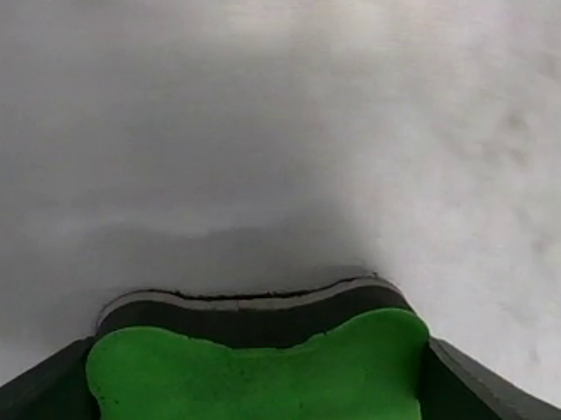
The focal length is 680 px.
The distance of the surface at column 74, row 388 from the surface at column 512, row 189 is about 11 cm.
The distance from the surface at column 446, row 76 to the surface at column 114, row 288 is 8 cm.
Between the surface at column 74, row 388 and the surface at column 446, row 76, the one more in the foreground is the surface at column 74, row 388.
Measured from the camera, the surface at column 335, row 143 is 15 cm away.
Judging by eye, the surface at column 196, row 268 is 15 cm from the camera.
The depth of the surface at column 290, row 321 is 14 cm.
The camera sees the surface at column 512, row 189 at a depth of 16 cm.
The depth of the surface at column 114, row 288 is 15 cm.
